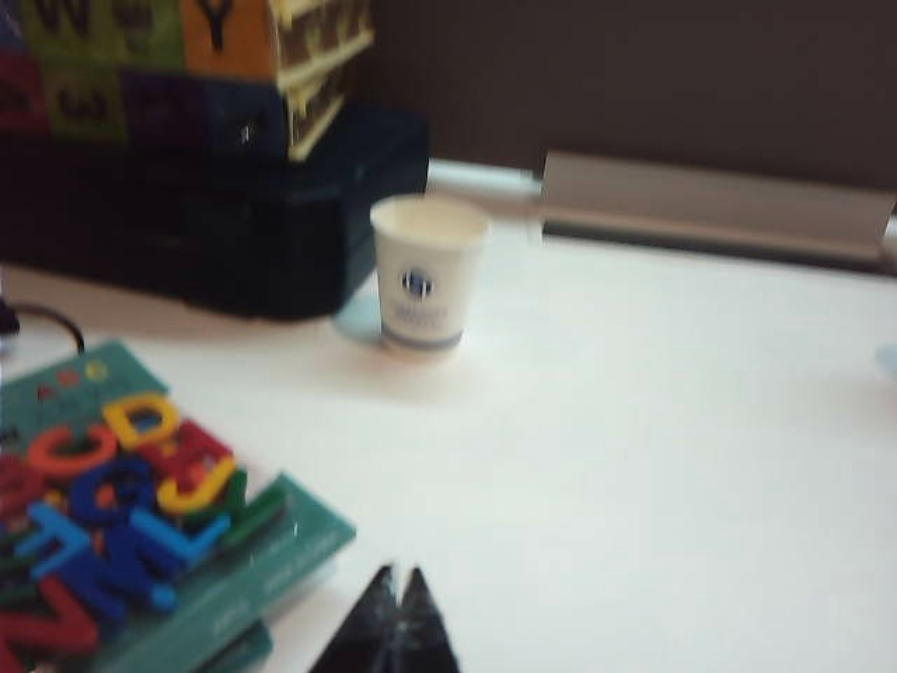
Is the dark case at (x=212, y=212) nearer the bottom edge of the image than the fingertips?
no

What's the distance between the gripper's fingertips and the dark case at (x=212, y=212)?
~35.3 cm

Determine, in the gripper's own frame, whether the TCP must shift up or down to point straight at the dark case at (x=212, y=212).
down

